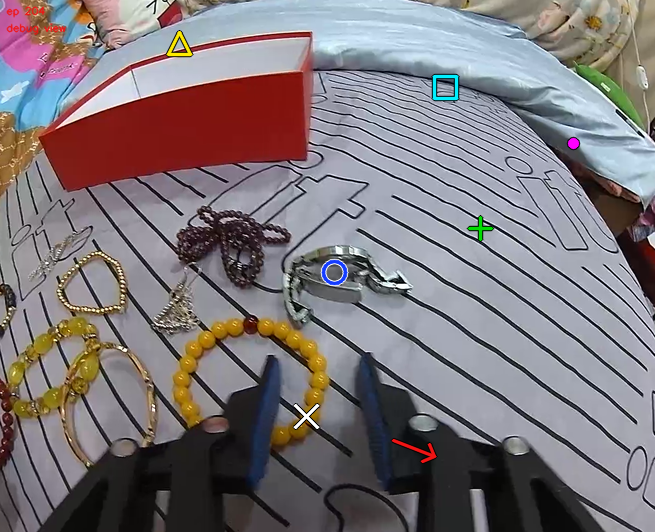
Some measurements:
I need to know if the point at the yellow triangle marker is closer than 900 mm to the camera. Yep
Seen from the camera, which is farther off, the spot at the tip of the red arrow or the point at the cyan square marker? It's the point at the cyan square marker.
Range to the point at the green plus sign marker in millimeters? It's about 175 mm away.
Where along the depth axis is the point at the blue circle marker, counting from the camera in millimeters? The camera is 146 mm from the point at the blue circle marker.
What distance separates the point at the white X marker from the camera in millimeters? It's about 111 mm away.
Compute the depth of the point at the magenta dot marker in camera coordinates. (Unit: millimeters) Maybe 339 mm.
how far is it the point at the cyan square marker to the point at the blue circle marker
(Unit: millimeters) My estimate is 336 mm.
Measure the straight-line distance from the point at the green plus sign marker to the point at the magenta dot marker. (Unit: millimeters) Straight line: 363 mm.
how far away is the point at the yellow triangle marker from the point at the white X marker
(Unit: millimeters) Roughly 642 mm in a straight line.
